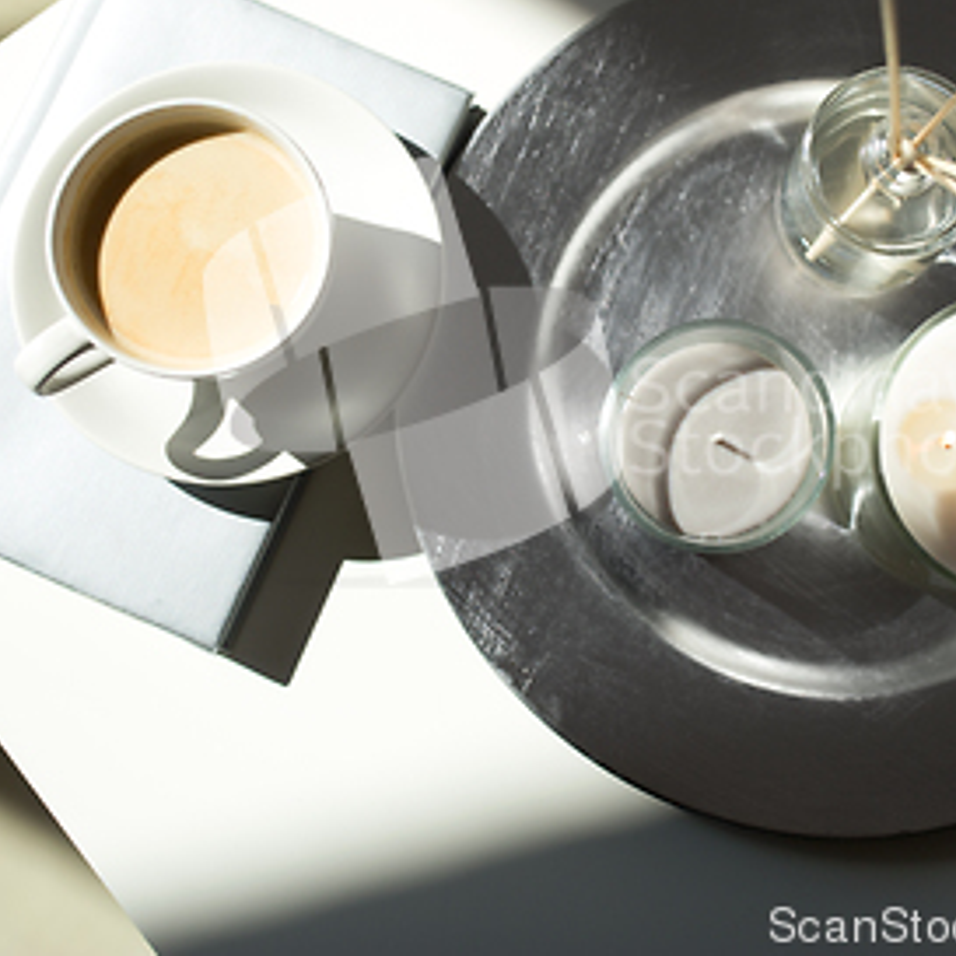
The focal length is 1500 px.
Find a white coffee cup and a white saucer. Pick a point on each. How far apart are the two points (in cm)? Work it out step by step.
White coffee cup: at (183, 250), depth: about 50.1 cm
White saucer: at (351, 197), depth: about 50.4 cm
Offset across the image: about 5.8 cm
Depth offset = 50.4 - 50.1 = 0.3 cm
Distance = sqrt(offset across the image^2 + depth offset^2) = sqrt(5.8^2 + 0.3^2) = 5.8 cm
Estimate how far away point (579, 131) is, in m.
0.53
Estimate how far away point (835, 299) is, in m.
0.54
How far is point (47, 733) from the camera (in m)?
0.54
